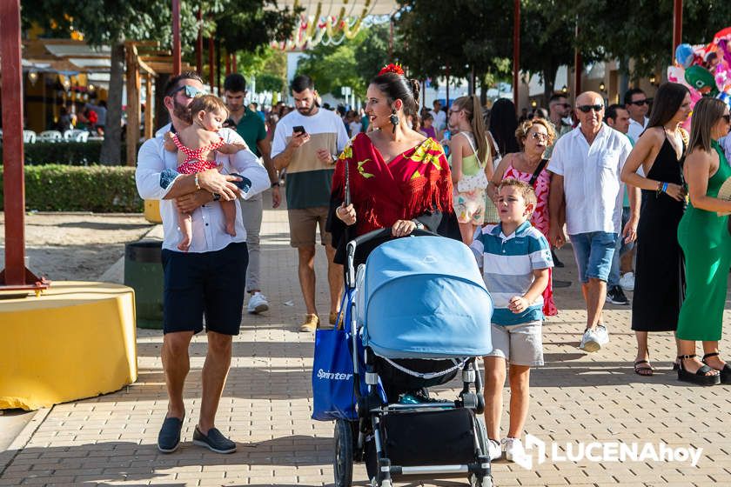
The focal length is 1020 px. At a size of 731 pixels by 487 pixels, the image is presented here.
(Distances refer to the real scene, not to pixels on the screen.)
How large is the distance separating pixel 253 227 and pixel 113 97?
14.7 meters

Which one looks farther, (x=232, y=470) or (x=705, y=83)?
(x=705, y=83)

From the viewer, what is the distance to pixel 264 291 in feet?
36.6

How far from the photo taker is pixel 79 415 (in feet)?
20.8

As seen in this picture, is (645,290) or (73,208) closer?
(645,290)

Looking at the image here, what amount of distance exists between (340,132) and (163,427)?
4.12m

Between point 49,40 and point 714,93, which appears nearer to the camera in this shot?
point 714,93

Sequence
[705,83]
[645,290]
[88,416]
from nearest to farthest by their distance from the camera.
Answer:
1. [88,416]
2. [645,290]
3. [705,83]

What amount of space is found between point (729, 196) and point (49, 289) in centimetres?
472

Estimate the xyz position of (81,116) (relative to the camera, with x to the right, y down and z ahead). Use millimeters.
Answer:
(-12591, -5611, 45344)

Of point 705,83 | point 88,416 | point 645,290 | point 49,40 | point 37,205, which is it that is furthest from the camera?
point 49,40

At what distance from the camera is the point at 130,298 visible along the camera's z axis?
7113 mm

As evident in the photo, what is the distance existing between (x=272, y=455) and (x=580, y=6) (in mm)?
14838

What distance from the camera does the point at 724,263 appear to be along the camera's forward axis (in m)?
7.27

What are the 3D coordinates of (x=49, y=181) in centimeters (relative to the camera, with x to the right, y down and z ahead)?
(-596, -117, 1928)

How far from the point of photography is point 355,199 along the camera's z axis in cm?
535

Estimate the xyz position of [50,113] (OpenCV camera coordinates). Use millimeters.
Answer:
(-14066, -5801, 45625)

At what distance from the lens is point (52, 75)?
4425cm

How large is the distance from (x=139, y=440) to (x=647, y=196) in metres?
4.11

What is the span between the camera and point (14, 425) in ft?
20.4

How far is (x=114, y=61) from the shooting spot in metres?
23.3

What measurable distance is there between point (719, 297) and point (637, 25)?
11343 mm

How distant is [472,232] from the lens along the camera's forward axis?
9.11m
